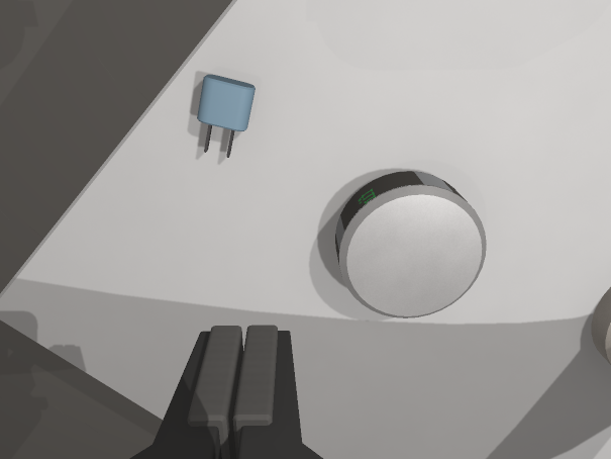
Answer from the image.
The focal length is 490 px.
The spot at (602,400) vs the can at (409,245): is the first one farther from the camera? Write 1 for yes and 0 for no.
1
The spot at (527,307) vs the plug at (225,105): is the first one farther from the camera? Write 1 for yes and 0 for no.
1
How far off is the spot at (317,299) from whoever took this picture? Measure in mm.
328 millimeters
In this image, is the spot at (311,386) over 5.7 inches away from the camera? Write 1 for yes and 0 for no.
1
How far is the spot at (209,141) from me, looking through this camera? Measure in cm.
27.7 centimeters
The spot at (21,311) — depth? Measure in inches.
12.8 inches
